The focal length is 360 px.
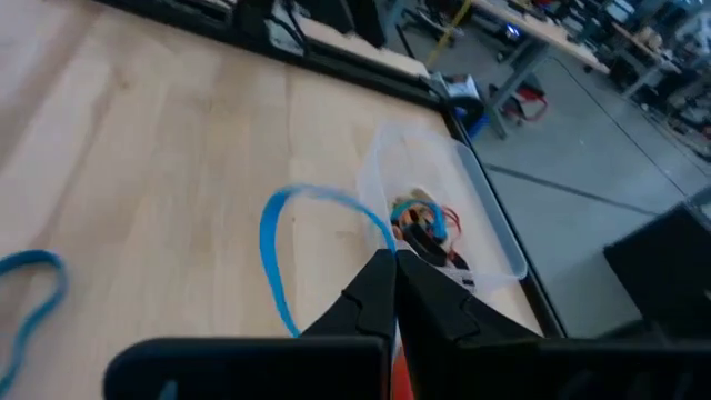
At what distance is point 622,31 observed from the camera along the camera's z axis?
4.771 m

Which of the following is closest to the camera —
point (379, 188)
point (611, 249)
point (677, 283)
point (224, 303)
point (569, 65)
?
point (224, 303)

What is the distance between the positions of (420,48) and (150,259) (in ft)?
10.546

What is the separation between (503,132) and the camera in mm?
2812

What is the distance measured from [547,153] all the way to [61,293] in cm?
330.1

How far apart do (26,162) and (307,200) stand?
23.8 centimetres

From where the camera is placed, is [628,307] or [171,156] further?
[628,307]

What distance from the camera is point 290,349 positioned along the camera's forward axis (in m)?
0.034

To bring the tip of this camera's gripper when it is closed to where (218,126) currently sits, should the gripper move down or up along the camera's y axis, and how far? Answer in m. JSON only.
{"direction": "up", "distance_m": 0.104}

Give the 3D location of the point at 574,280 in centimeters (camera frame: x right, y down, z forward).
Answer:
(121.3, 43.5, 197.8)

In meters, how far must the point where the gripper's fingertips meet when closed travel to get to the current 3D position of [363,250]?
0.272

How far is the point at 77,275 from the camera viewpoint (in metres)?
0.249

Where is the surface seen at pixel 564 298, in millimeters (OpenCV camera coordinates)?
(1075, 496, 1837)

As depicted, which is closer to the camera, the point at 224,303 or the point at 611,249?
the point at 224,303

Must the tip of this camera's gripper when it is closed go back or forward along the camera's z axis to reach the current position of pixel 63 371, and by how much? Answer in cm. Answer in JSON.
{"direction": "forward", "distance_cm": 10.4}

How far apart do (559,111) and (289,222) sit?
428.8 cm

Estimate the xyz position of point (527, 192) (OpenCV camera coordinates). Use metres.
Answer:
(1.143, -0.064, 2.396)

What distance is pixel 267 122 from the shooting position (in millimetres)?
441

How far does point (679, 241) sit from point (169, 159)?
8.365 ft

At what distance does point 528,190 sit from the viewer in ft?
7.934

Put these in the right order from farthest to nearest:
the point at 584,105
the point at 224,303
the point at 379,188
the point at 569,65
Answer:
the point at 569,65
the point at 584,105
the point at 379,188
the point at 224,303

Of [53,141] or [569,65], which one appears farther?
[569,65]

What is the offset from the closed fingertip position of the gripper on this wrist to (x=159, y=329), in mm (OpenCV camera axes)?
(-149, 71, 140)

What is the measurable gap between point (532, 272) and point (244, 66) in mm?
473

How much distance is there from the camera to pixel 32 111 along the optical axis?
0.313 m

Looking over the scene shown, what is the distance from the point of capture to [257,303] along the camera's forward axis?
292 mm

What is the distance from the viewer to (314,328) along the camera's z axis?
2.40 inches
